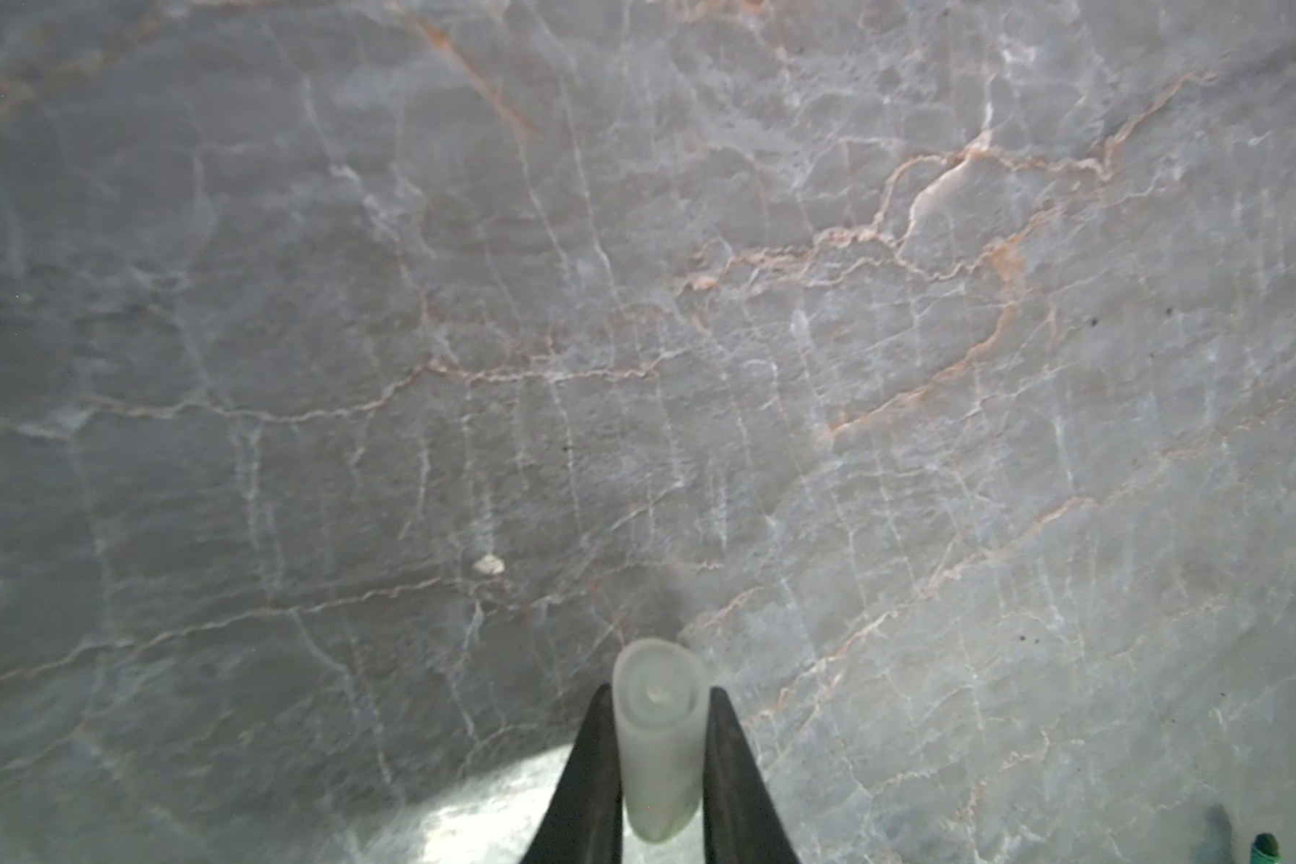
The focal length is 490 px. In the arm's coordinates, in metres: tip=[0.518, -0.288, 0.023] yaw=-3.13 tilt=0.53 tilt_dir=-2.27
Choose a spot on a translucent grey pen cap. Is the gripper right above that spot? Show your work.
Translucent grey pen cap: pixel (671, 752)
Spot straight below the gripper: (645, 686)
Offset right in the image ~ -0.001 m
Offset up in the image ~ -0.003 m
Image right, in the arm's axes = (cos(yaw), sin(yaw)) = (cos(-3.13), sin(-3.13)) = (-1.000, -0.012)
Image up, in the arm's axes = (-sin(yaw), cos(yaw)) = (0.012, -1.000)
Move = offset right * image right + offset up * image up = -0.001 * (-1.000, -0.012) + (-0.003) * (0.012, -1.000) = (0.001, 0.003) m
Goal = tip + move = (0.518, -0.288) + (0.001, 0.003) = (0.519, -0.285) m
Distance to move = sqrt(0.001**2 + 0.003**2) = 0.003 m
Lined up (within 0.02 m)? 0.003 < 0.02, so yes
